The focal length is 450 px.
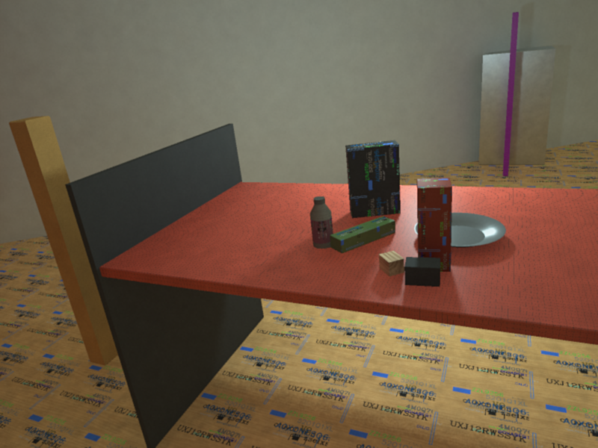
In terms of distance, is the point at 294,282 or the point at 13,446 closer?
the point at 294,282

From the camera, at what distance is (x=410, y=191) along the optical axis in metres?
1.551

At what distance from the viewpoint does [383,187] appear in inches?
52.85

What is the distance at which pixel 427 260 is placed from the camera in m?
0.979

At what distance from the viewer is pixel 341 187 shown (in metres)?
1.672

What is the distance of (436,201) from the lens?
37.81 inches

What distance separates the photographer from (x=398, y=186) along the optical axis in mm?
1340

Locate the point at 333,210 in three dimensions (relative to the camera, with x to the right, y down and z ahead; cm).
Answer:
(11.1, -4.2, 145.6)

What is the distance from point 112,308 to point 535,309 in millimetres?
1075

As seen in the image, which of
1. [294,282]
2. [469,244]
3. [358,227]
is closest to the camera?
[294,282]

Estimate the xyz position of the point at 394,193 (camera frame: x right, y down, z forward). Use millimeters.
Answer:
(283, -92, 1348)

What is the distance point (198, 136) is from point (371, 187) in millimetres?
668

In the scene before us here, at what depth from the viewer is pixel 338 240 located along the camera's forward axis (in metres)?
1.155

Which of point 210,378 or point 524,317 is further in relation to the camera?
point 210,378

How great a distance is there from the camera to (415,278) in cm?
97.0

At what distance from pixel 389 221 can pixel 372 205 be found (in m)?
0.145

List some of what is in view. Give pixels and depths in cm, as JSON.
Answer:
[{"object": "bottle", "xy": [321, 223], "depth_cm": 117.4}, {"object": "box", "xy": [422, 271], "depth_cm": 95.9}, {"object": "block", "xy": [392, 263], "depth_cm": 101.6}]

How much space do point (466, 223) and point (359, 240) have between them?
0.305 m
